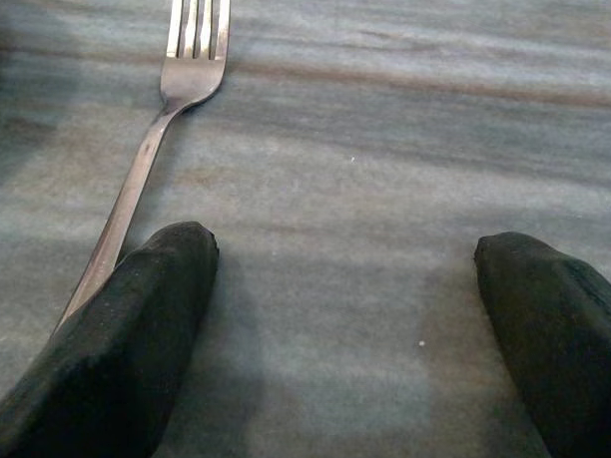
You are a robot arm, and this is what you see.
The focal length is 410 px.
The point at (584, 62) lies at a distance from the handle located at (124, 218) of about 17 centimetres.
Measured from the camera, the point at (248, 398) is 9 centimetres away.
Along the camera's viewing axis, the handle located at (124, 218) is 11 centimetres out.
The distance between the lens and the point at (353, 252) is 10 centimetres.
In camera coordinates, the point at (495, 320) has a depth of 9 centimetres.
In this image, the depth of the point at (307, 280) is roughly 10 centimetres.
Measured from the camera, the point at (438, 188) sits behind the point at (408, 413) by 3 centimetres.
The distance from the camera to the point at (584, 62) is 15 centimetres.
